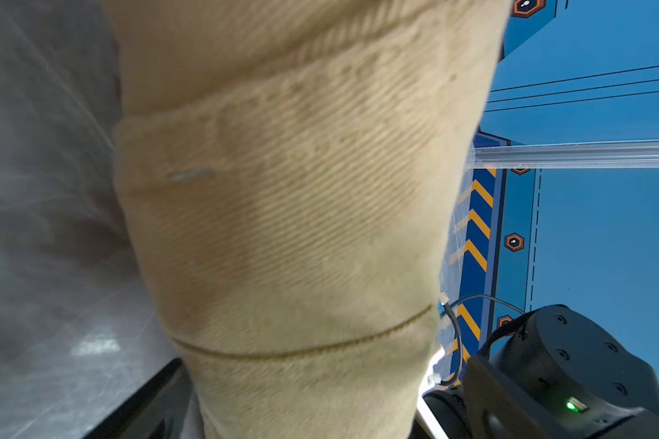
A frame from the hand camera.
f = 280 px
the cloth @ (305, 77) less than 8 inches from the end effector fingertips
yep
